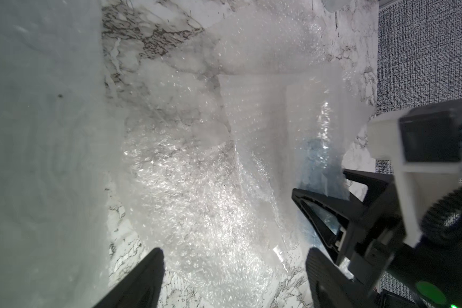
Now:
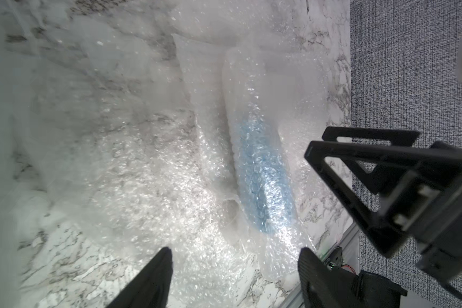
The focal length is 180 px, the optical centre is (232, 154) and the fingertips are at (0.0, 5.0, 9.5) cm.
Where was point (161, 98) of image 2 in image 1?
[206, 125]
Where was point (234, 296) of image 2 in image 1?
[260, 306]
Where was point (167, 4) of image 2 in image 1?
[213, 40]
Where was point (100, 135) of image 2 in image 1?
[158, 161]
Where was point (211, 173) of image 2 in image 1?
[247, 193]
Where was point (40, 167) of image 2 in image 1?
[114, 190]
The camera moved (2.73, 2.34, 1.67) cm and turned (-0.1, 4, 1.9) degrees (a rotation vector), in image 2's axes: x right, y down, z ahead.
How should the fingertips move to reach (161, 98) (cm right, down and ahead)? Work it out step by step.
Match in image 1: (206, 125)
Lens distortion: small
Corrected for the turn = (206, 125) rotated by (0.1, -4, -1.9) degrees = (192, 125)
Disparity in x = 192 - 161 = 31 px
Pixels from centre = 192 - 232 = -40 px
Depth = (focal length * move right - pixels from centre * move ahead) / disparity = (180 * 2.73 - (-40) * 1.67) / 31 = (491.4 - (-66.8)) / 31 = 558.2 / 31 = 18.0 cm
Right of the camera ≈ -7.1 cm
Down from the camera ≈ -5.3 cm
From the fingertips = (right, down, depth) - fingertips = (-7.1, -5.3, 18.0) - (0.0, 5.0, 9.5) = (-7.1, -10.3, 8.5) cm
Would closing now pinch that exact spot? no
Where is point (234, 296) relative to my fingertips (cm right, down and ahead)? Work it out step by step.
Match in image 1: (260, 306)
Lens distortion: small
Corrected for the turn = (260, 306) rotated by (0.1, -4, -1.9) degrees = (252, 303)
Disparity in x = 252 - 234 = 18 px
Pixels from centre = 252 - 232 = 20 px
Depth = (focal length * move right - pixels from centre * move ahead) / disparity = (180 * 2.73 - 20 * 1.67) / 18 = (491.4 - 33.4) / 18 = 458 / 18 = 25.4 cm
Right of the camera ≈ 0.2 cm
Down from the camera ≈ 18.7 cm
From the fingertips = (right, down, depth) - fingertips = (0.2, 18.7, 25.4) - (0.0, 5.0, 9.5) = (0.2, 13.7, 15.9) cm
Would closing now pinch that exact spot? no
